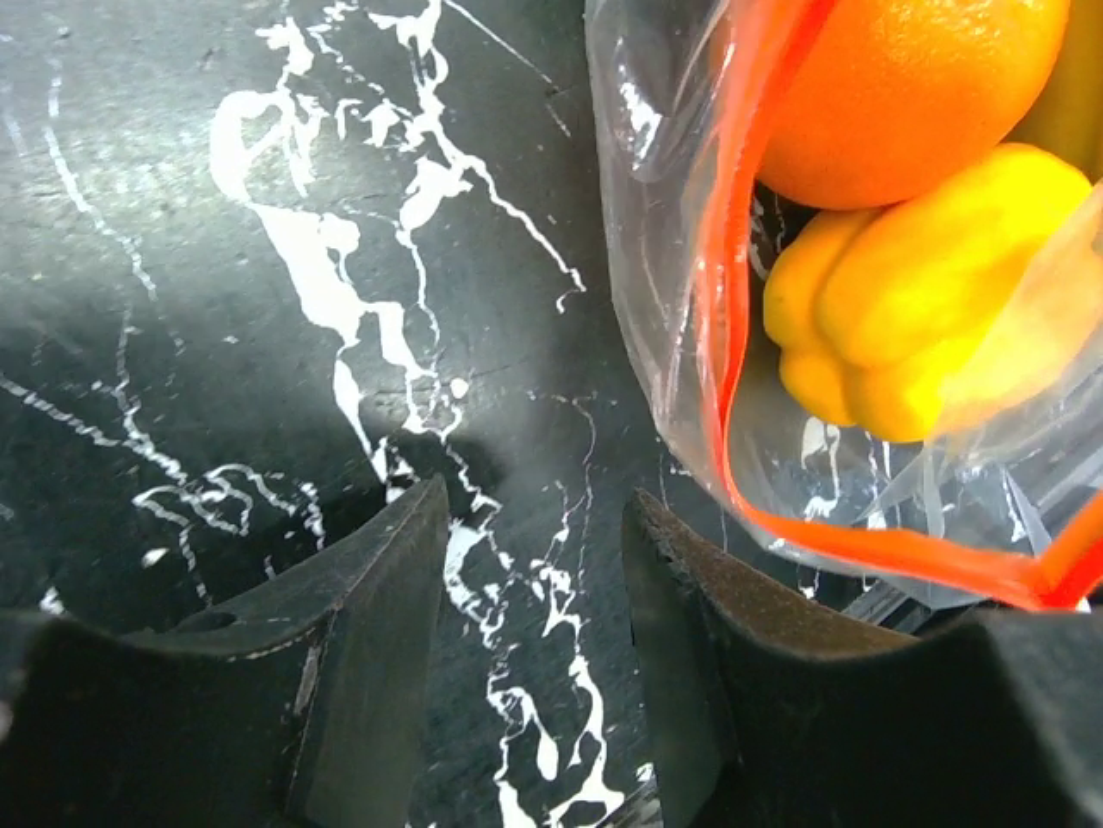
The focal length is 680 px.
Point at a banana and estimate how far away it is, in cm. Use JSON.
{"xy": [1062, 121], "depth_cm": 16.7}
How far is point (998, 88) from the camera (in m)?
0.15
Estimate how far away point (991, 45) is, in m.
0.14
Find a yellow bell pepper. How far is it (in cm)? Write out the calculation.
Location: (883, 302)
Endpoints: (905, 203), (986, 418)
Size in the image = √((986 - 905)² + (418 - 203)²) = 230 px
Physical size ≈ 5.8 cm
Distance = focal length · physical size / size in the image = 680 · 5.8 / 230 = 17.1 cm
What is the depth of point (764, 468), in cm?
22.7
